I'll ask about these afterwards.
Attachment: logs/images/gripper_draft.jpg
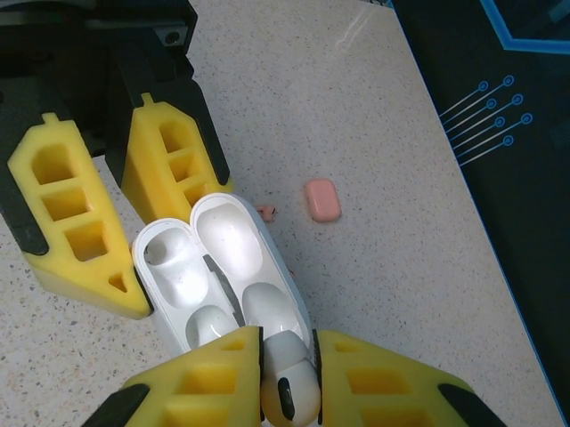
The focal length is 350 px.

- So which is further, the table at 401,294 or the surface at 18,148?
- the table at 401,294
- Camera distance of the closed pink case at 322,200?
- approximately 46.2 centimetres
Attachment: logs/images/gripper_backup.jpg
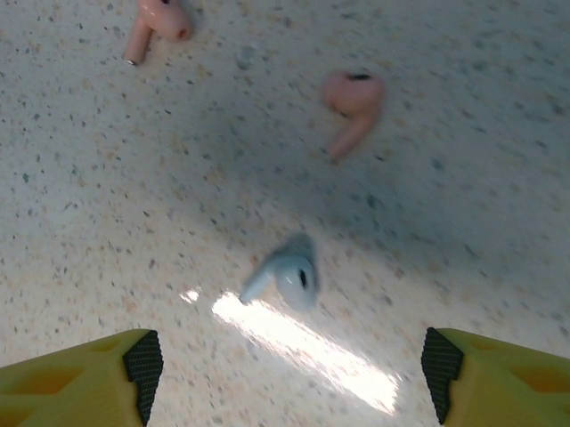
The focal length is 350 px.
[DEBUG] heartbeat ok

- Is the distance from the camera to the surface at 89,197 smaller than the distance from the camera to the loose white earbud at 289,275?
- no
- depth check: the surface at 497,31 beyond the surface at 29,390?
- yes
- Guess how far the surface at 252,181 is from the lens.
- approximately 13.8 centimetres
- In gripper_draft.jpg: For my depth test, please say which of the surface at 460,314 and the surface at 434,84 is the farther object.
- the surface at 434,84
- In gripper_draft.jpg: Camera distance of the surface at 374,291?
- approximately 47.4 centimetres
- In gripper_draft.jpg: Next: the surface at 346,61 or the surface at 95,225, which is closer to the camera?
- the surface at 95,225
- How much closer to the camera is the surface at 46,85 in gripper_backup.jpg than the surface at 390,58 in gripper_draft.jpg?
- 52.5 centimetres
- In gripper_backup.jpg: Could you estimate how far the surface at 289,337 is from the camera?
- approximately 14.4 centimetres
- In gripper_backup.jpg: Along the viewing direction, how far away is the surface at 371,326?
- approximately 13.7 centimetres
